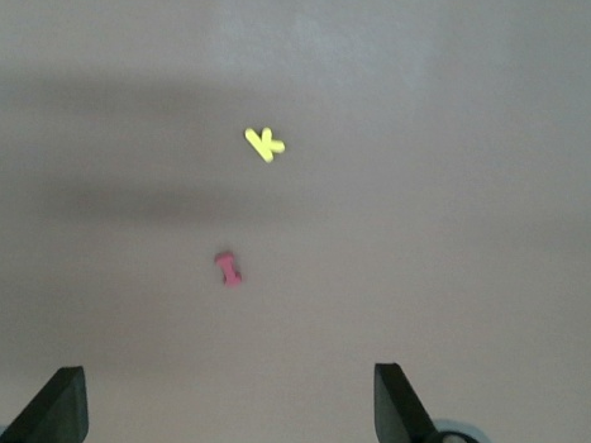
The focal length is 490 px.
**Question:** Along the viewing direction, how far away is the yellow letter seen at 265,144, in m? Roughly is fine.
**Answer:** 0.43 m

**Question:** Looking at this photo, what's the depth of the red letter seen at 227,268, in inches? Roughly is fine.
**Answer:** 18 in

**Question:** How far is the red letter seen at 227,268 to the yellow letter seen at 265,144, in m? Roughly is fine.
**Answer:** 0.12 m

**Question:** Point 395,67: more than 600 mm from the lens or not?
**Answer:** Nope

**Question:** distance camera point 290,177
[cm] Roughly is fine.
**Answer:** 45 cm

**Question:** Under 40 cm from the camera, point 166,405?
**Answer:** Nope

